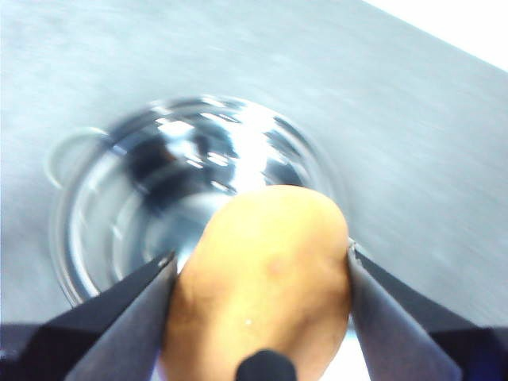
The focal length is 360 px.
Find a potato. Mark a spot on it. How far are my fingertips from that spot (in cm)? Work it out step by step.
Where the fingertips would meet: pixel (260, 258), depth ≈ 13.4 cm
Potato: pixel (263, 282), depth ≈ 9.6 cm
Ahead = object depth − fingertip depth = 9.6 − 13.4 = -3.8 cm
Right of the fingertips ≈ 0.1 cm
Down from the fingertips ≈ -0.1 cm
Distance = √(ahead² + right² + down²) = √((-3.8)² + 0.1² + (-0.1)²) = 3.8 cm
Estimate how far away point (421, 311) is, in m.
0.09
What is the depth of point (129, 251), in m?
0.34
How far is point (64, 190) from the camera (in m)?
0.30
